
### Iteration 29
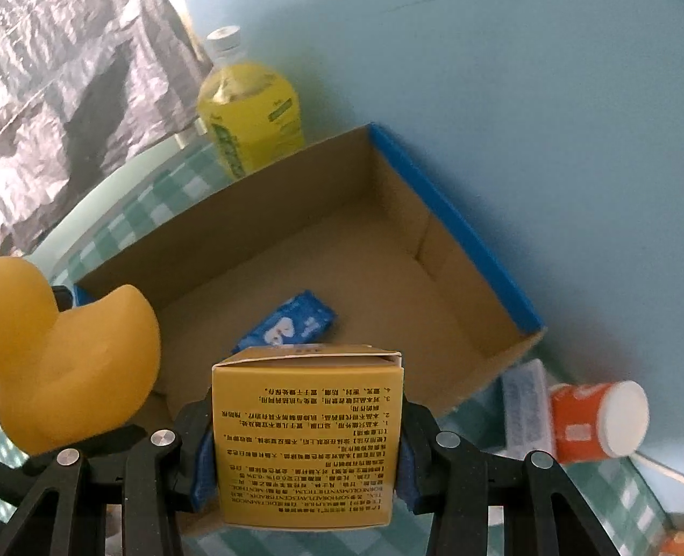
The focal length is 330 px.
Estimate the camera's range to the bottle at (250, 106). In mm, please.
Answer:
~246 mm
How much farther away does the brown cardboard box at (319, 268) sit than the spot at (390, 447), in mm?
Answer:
~258 mm
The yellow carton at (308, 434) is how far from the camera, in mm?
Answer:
~81 mm
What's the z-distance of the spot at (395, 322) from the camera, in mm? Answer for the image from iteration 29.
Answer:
~314 mm

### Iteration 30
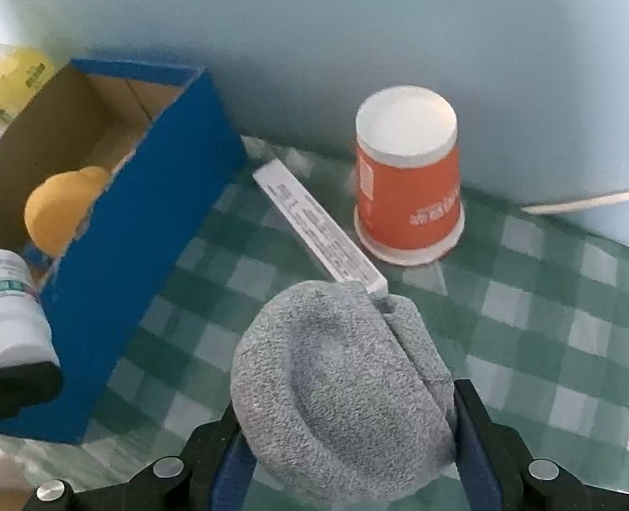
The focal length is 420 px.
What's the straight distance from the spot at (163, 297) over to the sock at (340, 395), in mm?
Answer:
~292 mm
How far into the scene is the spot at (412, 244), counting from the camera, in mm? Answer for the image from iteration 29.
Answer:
~325 mm
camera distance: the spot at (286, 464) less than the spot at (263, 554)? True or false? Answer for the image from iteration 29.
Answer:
true

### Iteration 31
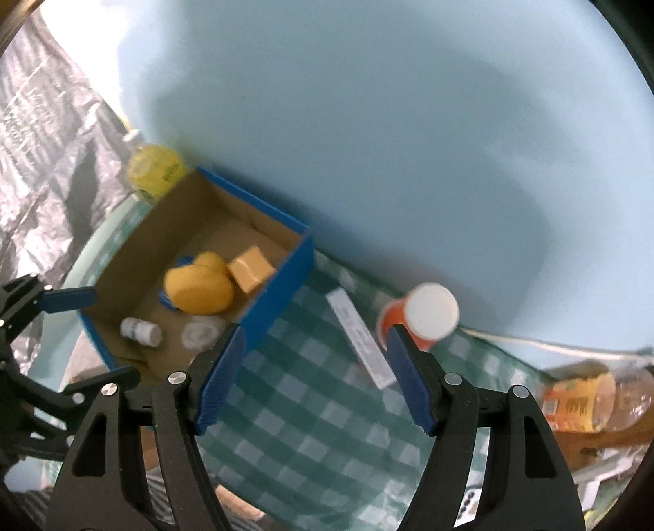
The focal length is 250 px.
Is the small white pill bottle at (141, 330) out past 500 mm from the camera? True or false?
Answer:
false
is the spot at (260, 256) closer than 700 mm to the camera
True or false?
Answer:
true
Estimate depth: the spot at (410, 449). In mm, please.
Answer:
~284 mm
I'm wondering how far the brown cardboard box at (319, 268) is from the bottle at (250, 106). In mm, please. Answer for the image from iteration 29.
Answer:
~174 mm
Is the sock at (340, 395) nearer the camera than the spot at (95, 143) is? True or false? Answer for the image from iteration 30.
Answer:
true
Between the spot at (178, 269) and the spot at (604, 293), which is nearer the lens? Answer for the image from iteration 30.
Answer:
the spot at (604, 293)
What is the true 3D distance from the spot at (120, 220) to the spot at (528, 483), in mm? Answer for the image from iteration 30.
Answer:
~311 mm
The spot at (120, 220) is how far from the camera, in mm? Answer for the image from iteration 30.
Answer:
~297 mm
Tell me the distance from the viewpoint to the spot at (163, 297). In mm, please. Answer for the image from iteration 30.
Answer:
~353 mm
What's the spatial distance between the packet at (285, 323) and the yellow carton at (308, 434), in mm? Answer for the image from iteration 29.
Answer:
~233 mm
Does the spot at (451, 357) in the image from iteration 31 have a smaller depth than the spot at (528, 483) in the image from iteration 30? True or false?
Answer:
false
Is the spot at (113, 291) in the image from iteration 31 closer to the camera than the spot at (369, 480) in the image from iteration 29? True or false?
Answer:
false
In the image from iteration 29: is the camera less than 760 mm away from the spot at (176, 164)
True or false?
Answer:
true
